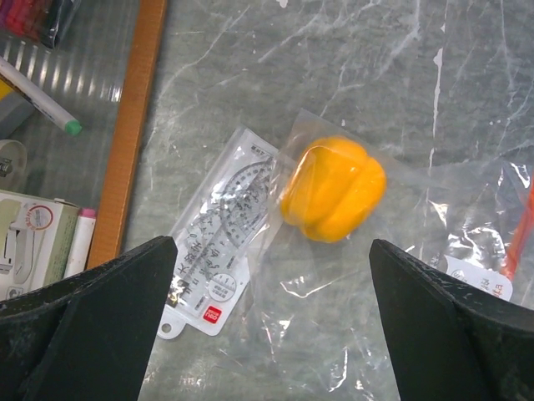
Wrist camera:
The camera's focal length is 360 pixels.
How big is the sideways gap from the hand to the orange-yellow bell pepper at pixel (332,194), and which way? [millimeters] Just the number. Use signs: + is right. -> 41
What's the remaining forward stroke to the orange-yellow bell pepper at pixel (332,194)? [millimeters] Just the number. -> 102
